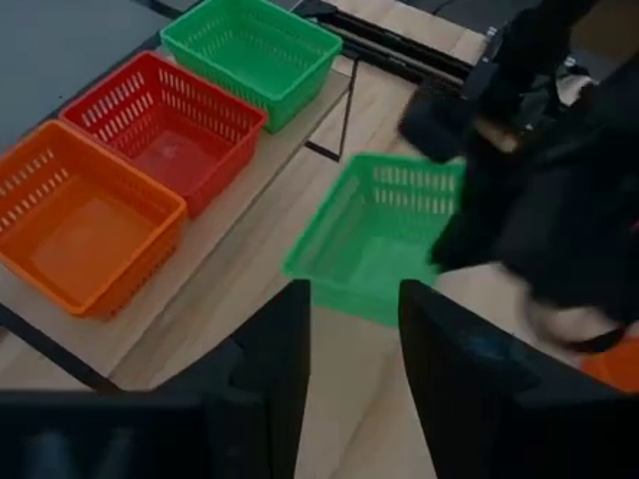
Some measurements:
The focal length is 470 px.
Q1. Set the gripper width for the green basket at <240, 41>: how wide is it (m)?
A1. 0.157 m

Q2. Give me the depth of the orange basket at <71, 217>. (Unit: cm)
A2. 40.6 cm

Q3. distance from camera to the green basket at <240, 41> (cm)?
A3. 54.0 cm

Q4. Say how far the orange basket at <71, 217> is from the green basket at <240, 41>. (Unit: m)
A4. 0.276 m

